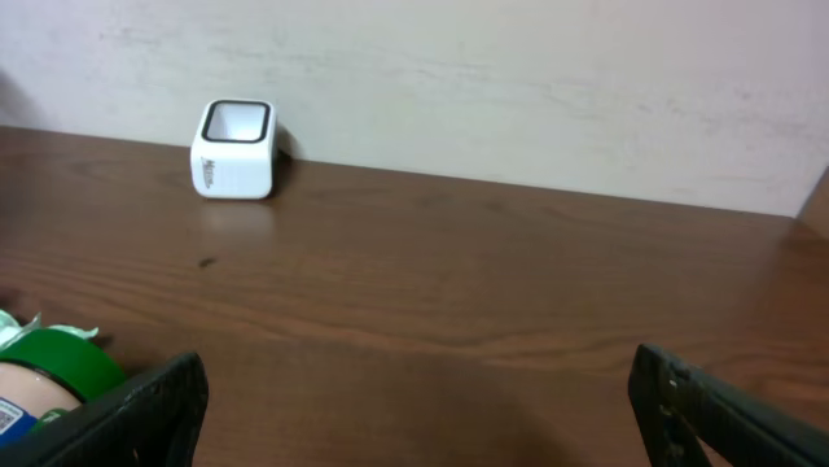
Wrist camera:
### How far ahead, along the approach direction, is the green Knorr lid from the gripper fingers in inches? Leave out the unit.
3.7

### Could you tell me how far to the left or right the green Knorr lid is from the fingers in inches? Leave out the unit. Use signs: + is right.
-7.3

